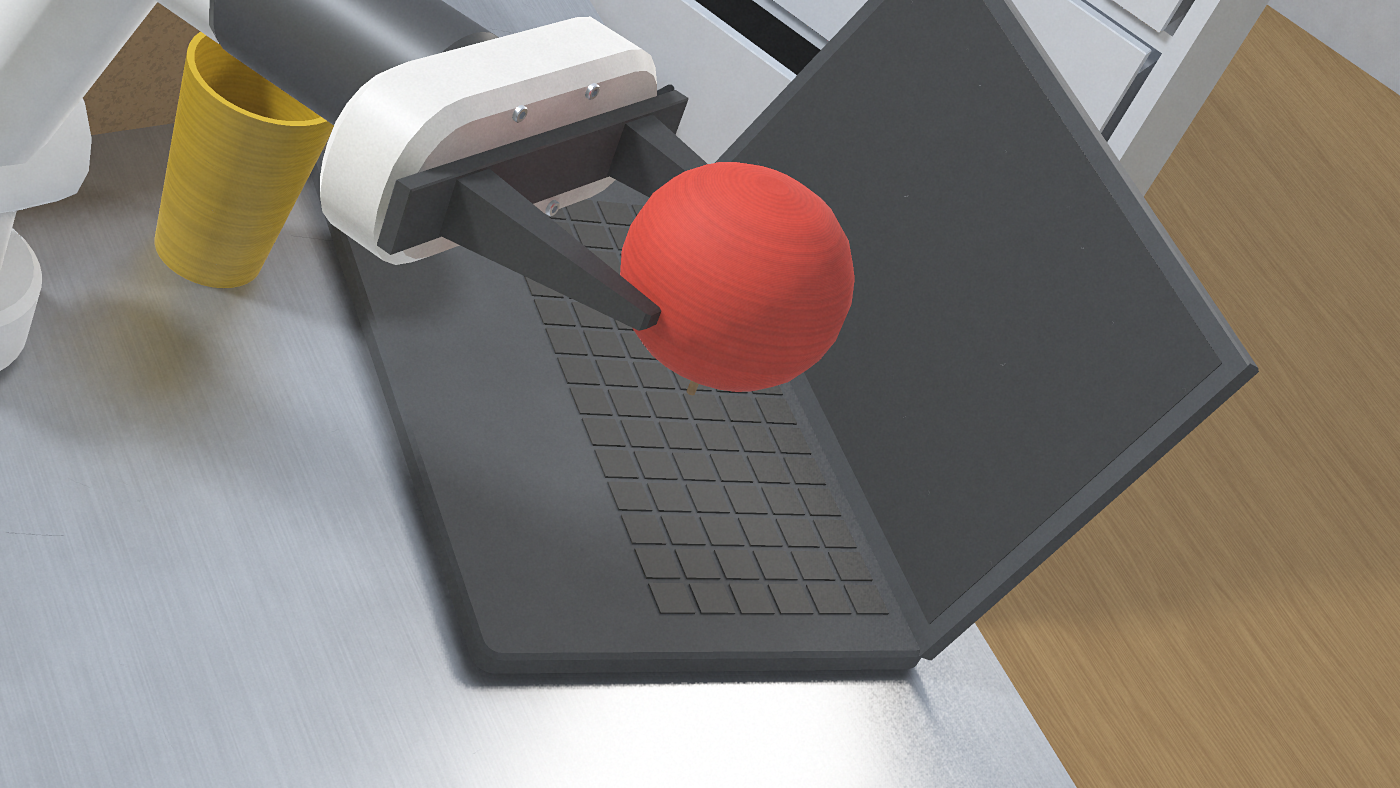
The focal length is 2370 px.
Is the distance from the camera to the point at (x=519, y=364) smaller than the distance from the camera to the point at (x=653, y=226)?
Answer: no
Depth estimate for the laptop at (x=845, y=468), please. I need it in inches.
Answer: approx. 42 inches
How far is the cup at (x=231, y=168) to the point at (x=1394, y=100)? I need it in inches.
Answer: approx. 114 inches
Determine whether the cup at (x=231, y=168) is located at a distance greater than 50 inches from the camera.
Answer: no
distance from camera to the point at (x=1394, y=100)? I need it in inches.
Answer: approx. 140 inches
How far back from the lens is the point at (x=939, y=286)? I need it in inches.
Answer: approx. 42 inches
